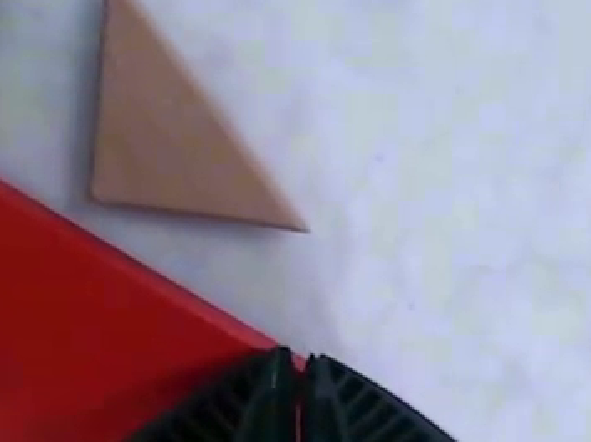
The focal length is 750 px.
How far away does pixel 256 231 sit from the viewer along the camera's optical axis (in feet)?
0.425

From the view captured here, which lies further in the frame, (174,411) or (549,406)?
(549,406)

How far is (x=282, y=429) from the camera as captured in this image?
4.63 inches

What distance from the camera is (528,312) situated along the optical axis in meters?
0.132

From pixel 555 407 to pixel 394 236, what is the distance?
4.4 centimetres

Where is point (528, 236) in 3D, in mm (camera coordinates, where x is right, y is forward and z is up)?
(41, 131, -3)

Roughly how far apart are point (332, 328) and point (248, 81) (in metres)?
0.044

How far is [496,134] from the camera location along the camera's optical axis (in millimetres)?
129

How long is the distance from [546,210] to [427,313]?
28 mm

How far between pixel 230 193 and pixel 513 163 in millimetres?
49

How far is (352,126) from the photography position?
0.129m

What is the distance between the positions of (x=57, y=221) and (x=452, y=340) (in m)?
0.070

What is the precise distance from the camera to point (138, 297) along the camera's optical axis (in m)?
0.121

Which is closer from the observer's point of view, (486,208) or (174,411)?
(174,411)

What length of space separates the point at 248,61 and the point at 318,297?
1.62 inches

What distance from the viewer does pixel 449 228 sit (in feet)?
0.428

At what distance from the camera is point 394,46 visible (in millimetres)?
128

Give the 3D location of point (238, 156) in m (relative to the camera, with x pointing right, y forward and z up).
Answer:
(-0.009, 0.121, 0.010)

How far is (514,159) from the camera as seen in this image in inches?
5.11

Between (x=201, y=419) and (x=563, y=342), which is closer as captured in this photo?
(x=201, y=419)

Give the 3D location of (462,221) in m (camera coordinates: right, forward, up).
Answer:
(0.029, 0.130, 0.000)
